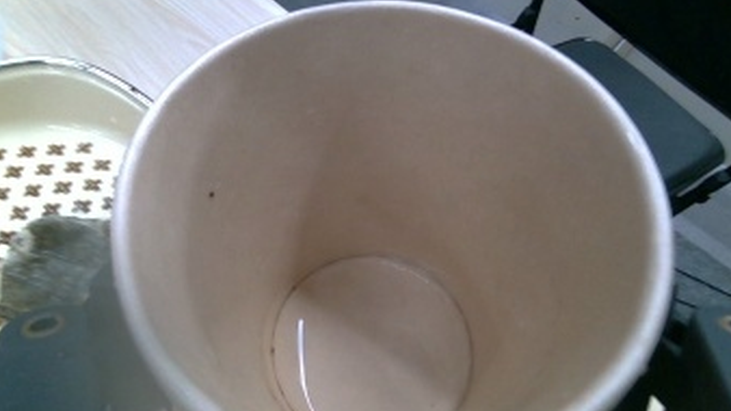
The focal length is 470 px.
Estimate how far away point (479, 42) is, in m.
0.091
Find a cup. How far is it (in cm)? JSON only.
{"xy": [394, 236], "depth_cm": 16.0}
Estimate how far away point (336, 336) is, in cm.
15.0
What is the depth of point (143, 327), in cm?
6.2
